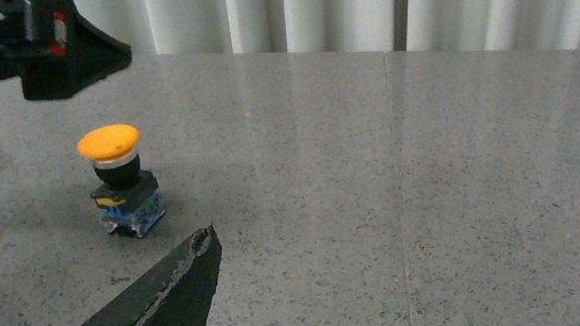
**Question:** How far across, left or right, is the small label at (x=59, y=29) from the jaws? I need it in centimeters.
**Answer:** Just about 17.3 cm left.

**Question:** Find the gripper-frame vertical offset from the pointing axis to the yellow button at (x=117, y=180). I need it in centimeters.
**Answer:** Go 11.2 cm down.

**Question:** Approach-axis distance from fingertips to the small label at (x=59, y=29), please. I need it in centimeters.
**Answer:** Estimated 17.4 cm.

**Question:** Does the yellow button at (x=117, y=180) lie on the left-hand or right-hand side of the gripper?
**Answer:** Going by the photo, left.

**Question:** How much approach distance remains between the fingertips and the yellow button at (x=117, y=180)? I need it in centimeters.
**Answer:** About 17.6 cm.

